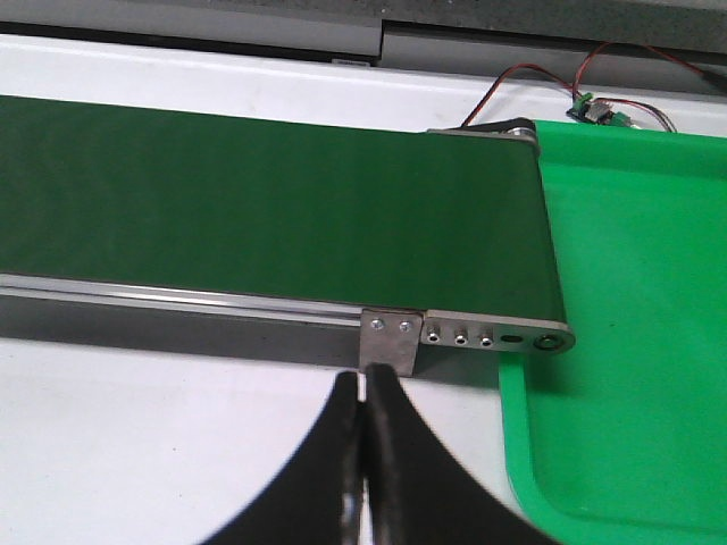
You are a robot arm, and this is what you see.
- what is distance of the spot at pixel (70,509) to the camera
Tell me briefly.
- 29.1 centimeters.
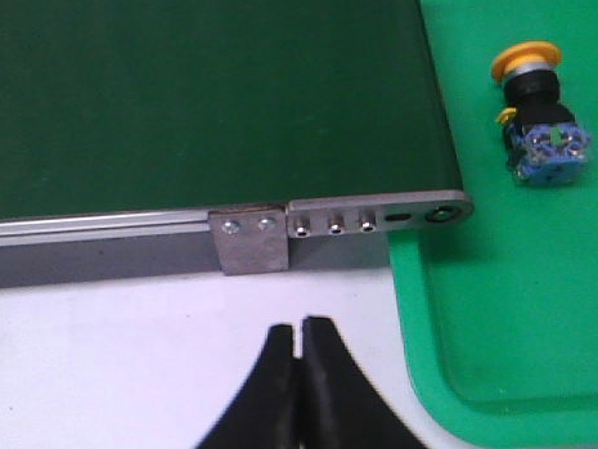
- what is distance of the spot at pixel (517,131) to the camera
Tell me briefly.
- 33.5 centimeters.
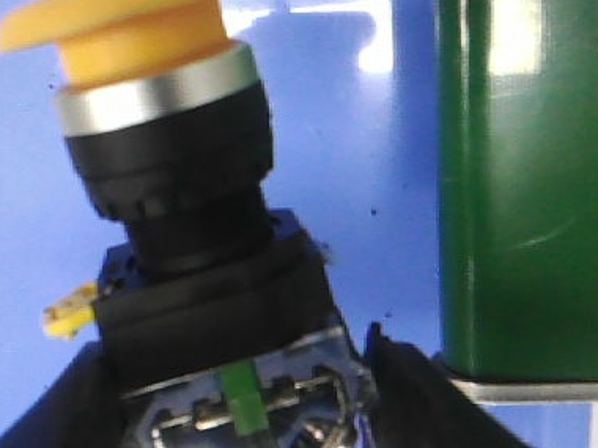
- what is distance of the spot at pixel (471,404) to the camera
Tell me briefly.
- 10.1 centimeters.
